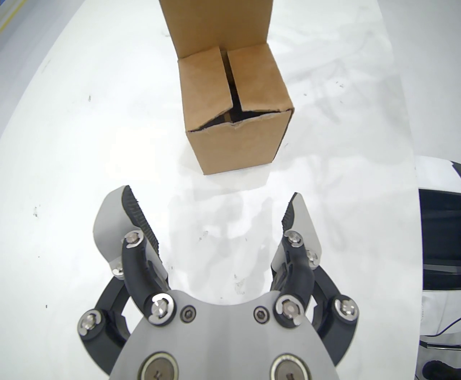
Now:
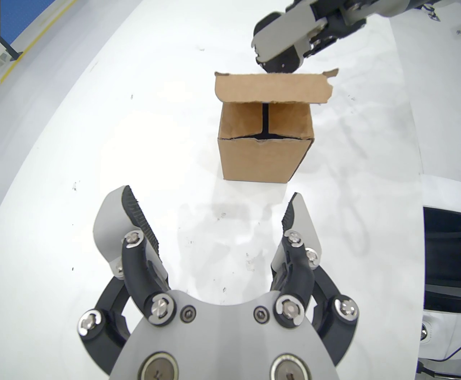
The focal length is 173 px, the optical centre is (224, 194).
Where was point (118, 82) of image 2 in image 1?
[73, 82]
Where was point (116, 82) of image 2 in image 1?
[71, 82]
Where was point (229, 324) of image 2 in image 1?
on the gripper
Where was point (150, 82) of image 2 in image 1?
[109, 79]
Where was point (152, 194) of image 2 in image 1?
hidden
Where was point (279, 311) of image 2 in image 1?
on the gripper
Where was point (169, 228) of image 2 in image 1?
hidden
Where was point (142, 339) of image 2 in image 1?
on the gripper
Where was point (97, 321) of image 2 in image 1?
on the gripper
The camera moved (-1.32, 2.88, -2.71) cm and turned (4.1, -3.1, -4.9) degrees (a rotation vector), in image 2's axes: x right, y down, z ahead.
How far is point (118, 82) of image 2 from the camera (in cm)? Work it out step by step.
Match in image 1: (73, 82)
Lens distortion: too large to triangulate
Depth ≈ 30.6 cm
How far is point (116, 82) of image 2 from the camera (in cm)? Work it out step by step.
Match in image 1: (71, 82)
Lens distortion: too large to triangulate
Depth ≈ 30.6 cm
